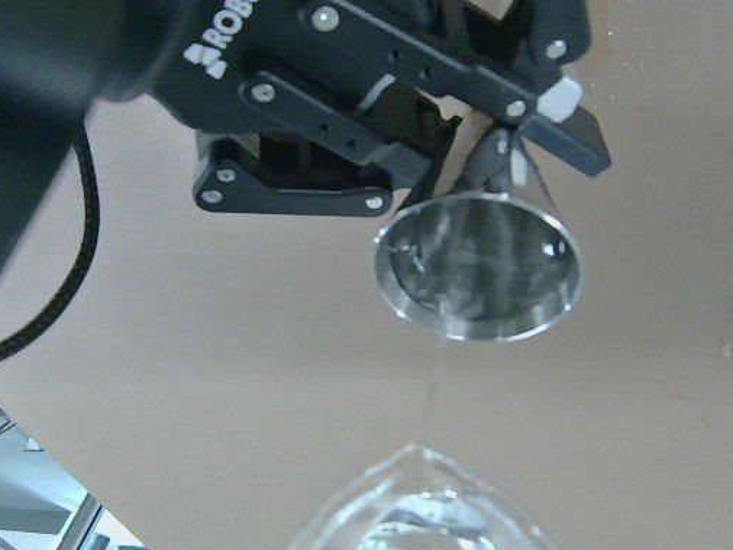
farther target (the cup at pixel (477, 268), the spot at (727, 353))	spot at (727, 353)
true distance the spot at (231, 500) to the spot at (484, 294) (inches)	26.2
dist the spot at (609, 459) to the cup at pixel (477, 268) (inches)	17.5
